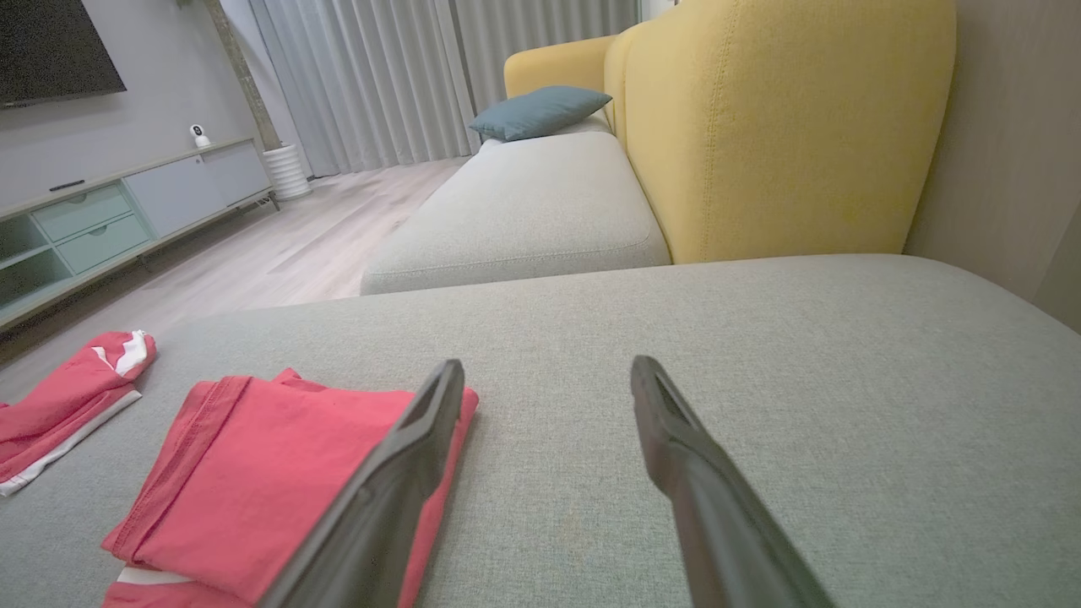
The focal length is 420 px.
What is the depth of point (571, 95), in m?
1.688
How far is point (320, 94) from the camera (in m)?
3.515
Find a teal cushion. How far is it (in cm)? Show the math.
Location: (545, 111)
Endpoints: (480, 132), (600, 92)
Apparent size = √((600 − 480)² + (132 − 92)²) = 126 px
True size ≈ 52.4 cm
Distance from the camera = focal length × true size ÷ apparent size = 420 × 52.4 ÷ 126 = 174.7 cm
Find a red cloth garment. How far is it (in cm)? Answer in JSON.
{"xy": [268, 440], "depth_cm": 28.4}
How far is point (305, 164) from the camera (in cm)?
384.6
